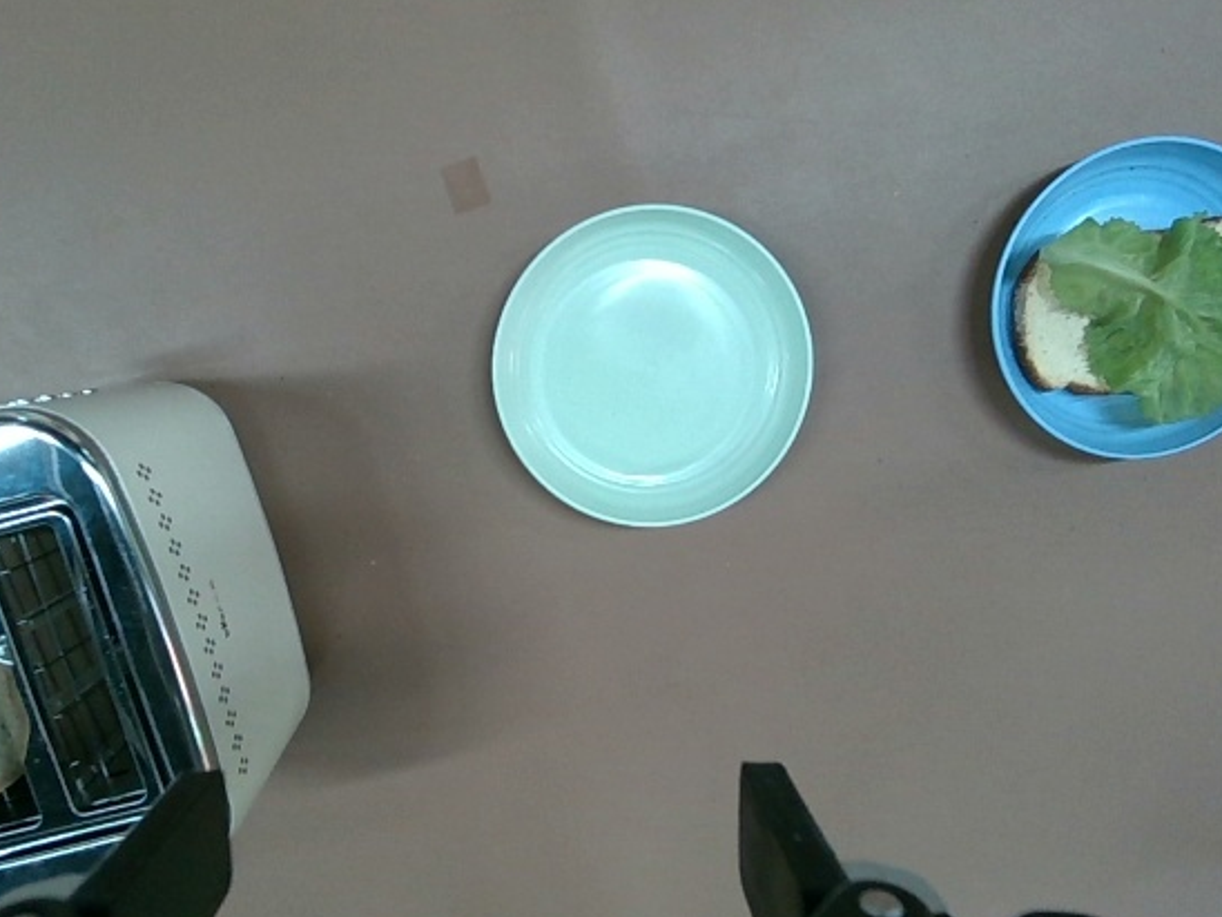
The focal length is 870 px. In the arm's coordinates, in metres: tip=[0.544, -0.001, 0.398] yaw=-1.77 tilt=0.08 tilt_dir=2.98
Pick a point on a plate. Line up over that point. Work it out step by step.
Plate: pixel (654, 353)
Spot straight below the gripper: (526, 453)
Offset right in the image ≈ 0.083 m
Offset up in the image ≈ 0.060 m
Image right, in the arm's axes = (cos(yaw), sin(yaw)) = (cos(-1.77), sin(-1.77)) = (-0.198, -0.980)
Image up, in the arm's axes = (-sin(yaw), cos(yaw)) = (0.980, -0.198)
Move = offset right · image right + offset up · image up = 0.083 · (-0.198, -0.980) + 0.060 · (0.980, -0.198) = (0.042, -0.093) m
New position = tip + move = (0.544, -0.001) + (0.042, -0.093) = (0.586, -0.094) m
Distance to move = √(0.042² + (-0.093)²) = 0.102 m
Lined up before moving (within 0.02 m)? 0.102 ≥ 0.02, so no
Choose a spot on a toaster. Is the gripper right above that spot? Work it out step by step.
Toaster: pixel (99, 525)
Spot straight below the gripper: (526, 453)
Offset right in the image ≈ -0.188 m
Offset up in the image ≈ -0.002 m
Image right, in the arm's axes = (cos(yaw), sin(yaw)) = (cos(-1.77), sin(-1.77)) = (-0.198, -0.980)
Image up, in the arm's axes = (-sin(yaw), cos(yaw)) = (0.980, -0.198)
Move = offset right · image right + offset up · image up = -0.188 · (-0.198, -0.980) + (-0.002) · (0.980, -0.198) = (0.035, 0.185) m
New position = tip + move = (0.544, -0.001) + (0.035, 0.185) = (0.579, 0.184) m
Distance to move = √(0.035² + 0.185²) = 0.188 m
Lined up (within 0.02 m)? 0.188 ≥ 0.02, so no
